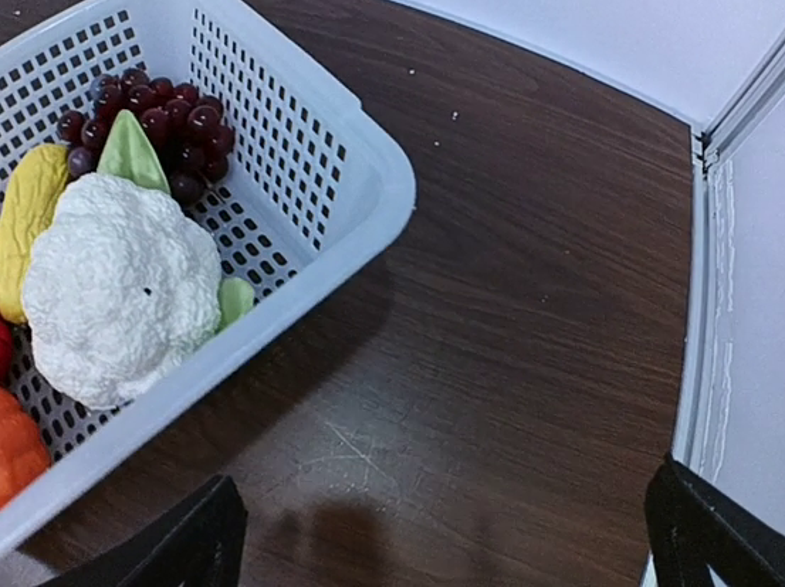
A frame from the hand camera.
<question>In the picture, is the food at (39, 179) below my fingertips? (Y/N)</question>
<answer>N</answer>
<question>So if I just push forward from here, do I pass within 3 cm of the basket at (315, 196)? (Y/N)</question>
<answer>N</answer>
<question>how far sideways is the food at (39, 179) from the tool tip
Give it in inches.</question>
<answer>Left by 8.9 in</answer>
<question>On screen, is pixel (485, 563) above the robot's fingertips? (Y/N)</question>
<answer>N</answer>
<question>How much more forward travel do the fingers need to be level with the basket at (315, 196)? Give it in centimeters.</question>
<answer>16.7 cm</answer>
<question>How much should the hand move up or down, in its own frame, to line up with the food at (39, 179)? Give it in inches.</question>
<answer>Up by 1.5 in</answer>
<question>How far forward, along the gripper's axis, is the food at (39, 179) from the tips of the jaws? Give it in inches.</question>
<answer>5.4 in</answer>
